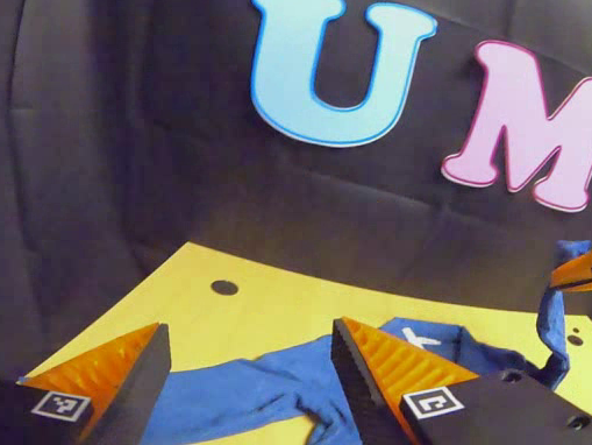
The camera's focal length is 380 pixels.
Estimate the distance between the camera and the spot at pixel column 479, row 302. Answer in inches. 31.1
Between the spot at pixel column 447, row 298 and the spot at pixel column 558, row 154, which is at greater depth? spot at pixel column 447, row 298
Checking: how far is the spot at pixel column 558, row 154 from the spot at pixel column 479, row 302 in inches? 16.1
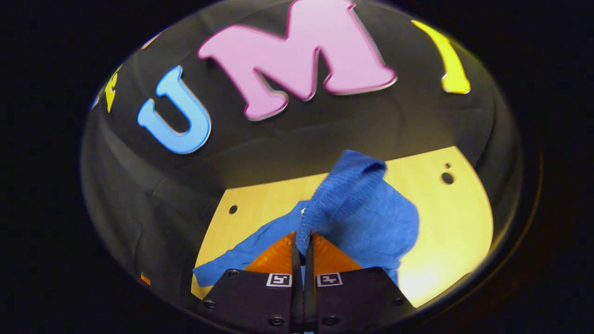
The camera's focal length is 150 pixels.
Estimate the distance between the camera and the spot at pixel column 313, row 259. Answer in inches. 3.4
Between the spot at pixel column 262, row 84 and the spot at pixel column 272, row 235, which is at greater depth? spot at pixel column 272, row 235
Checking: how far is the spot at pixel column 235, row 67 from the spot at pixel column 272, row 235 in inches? 20.7
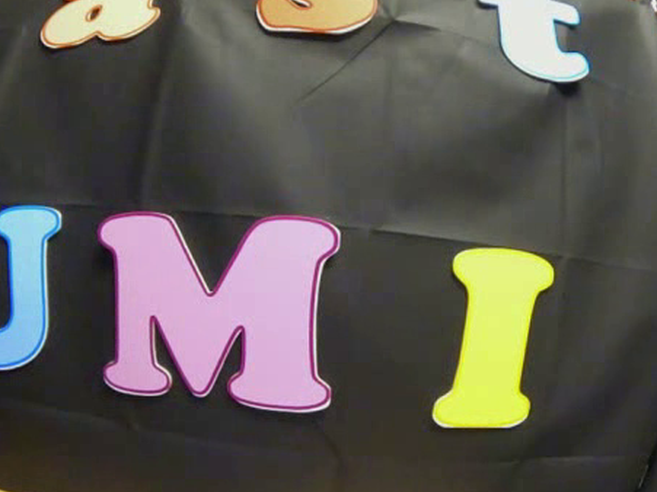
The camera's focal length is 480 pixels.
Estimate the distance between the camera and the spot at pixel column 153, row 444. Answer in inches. 24.9
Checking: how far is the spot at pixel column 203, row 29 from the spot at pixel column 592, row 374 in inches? 34.3
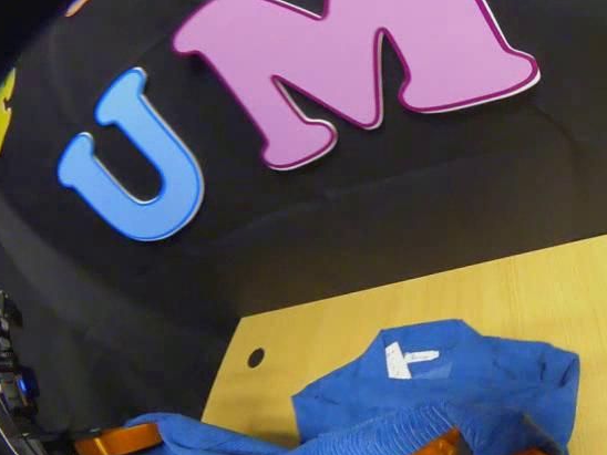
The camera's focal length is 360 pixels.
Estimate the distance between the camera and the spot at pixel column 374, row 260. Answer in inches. 23.8
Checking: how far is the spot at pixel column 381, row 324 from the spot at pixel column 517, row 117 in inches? 17.3
